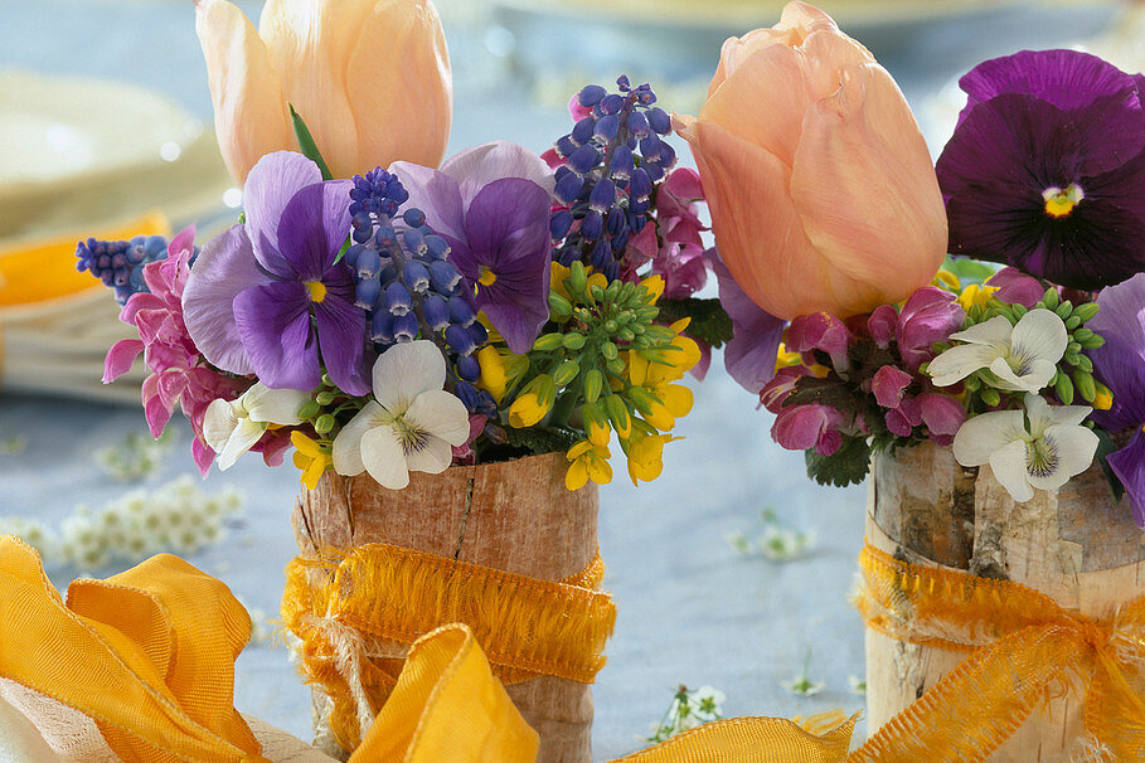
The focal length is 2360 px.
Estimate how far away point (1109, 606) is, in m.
0.528
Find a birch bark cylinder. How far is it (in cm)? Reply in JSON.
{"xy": [1005, 549], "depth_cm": 52.2}
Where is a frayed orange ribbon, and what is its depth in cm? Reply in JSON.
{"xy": [1031, 678], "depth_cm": 52.3}
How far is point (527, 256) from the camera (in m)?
0.488
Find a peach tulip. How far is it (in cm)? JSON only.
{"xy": [816, 170], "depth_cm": 49.4}
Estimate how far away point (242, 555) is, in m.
0.676
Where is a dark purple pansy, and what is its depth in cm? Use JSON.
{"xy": [1067, 168], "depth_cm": 51.4}
